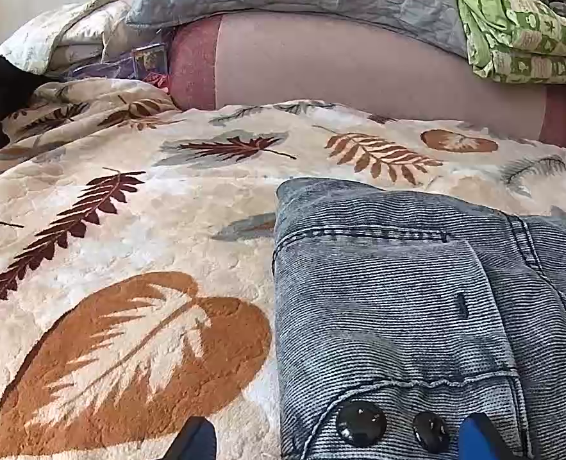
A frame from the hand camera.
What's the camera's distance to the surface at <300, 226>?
7.0 inches
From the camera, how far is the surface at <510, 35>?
20.0 inches
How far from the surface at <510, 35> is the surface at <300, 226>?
22.8 inches
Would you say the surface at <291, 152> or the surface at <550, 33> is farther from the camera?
The surface at <550, 33>
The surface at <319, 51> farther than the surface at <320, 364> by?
20.3 inches
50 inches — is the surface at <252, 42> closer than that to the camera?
Yes
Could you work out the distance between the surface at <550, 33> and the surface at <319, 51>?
15.5 inches
